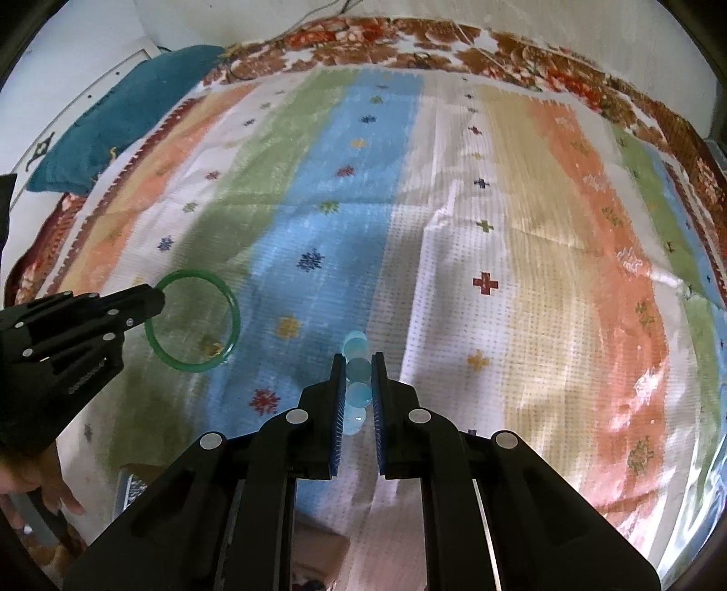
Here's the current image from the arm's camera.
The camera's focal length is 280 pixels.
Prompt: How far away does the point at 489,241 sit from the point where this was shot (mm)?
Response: 219 mm

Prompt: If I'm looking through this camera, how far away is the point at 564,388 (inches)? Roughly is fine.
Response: 6 in

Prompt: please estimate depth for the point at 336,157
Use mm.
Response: 287 mm

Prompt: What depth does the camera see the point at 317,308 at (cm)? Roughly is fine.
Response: 21 cm

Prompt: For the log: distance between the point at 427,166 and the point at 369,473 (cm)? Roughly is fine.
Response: 28 cm

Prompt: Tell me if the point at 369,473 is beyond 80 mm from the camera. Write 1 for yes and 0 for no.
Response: 1

